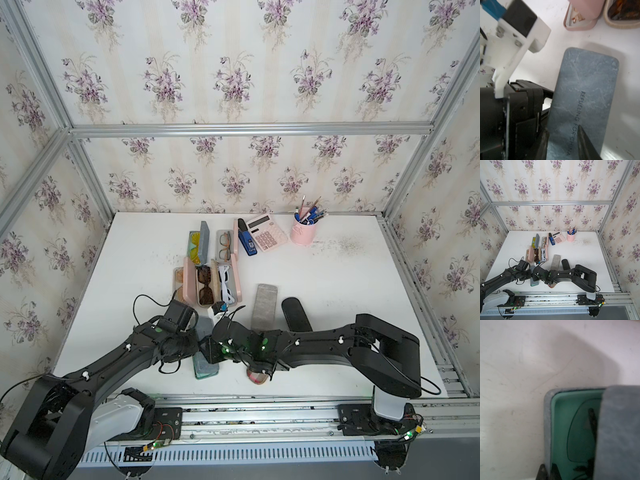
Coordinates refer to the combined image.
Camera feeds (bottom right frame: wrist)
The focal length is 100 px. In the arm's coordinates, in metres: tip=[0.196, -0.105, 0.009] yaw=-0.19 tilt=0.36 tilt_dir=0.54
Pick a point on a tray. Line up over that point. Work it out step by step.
Tray: pixel (561, 431)
Spot straight below the gripper: (548, 465)
Gap right in the picture ≈ 0.011 m
Gap up in the picture ≈ 0.035 m
Picture right, in the arm's axes = (cos(yaw), sin(yaw)) = (cos(-0.19), sin(-0.19)) = (0.982, -0.189)
Picture up, in the arm's axes = (-sin(yaw), cos(yaw)) = (0.189, 0.982)
Move = gap right × picture right + gap up × picture up = 0.011 × (0.982, -0.189) + 0.035 × (0.189, 0.982) = (0.017, 0.032) m
Target = tip + move = (0.196, -0.105) + (0.017, 0.032) = (0.213, -0.073) m
Distance to move = √(0.017² + 0.032²) = 0.036 m
Already lined up (within 0.02 m)? 0.036 ≥ 0.02, so no
